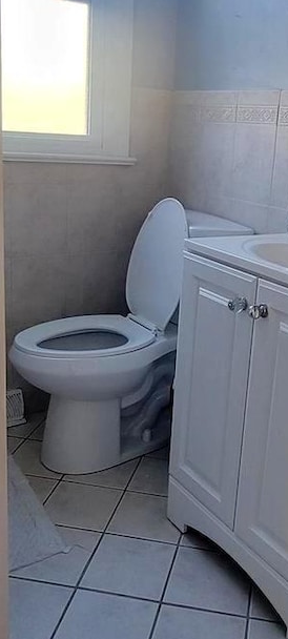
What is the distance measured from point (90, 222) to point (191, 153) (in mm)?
456

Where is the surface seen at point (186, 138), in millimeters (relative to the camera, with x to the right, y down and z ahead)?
(163, -691, 2248)

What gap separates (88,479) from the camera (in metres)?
2.00

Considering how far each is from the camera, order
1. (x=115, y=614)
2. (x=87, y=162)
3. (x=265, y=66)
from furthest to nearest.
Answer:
(x=87, y=162)
(x=265, y=66)
(x=115, y=614)

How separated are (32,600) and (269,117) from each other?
1.48 metres

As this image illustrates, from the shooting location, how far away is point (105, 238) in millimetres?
2338

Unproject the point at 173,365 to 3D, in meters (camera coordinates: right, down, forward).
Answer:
(0.12, 0.16, 2.23)

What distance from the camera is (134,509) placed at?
186 cm

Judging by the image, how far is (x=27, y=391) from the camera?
239 centimetres

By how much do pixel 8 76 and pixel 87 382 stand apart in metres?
1.09

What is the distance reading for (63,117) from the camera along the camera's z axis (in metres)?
2.21

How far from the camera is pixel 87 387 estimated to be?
183 cm

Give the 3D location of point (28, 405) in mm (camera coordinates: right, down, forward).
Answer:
(-427, 316, 2412)

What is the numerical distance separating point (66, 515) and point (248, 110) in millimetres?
1360

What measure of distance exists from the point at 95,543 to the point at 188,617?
1.16 ft

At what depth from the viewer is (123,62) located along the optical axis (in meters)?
2.19

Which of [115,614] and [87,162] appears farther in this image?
[87,162]

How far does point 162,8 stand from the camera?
7.29 ft

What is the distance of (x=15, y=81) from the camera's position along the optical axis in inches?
83.3

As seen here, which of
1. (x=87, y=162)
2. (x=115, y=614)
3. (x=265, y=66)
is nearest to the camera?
(x=115, y=614)

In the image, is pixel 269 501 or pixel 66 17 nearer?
pixel 269 501

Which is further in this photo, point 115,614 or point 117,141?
point 117,141

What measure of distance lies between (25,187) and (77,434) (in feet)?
2.81
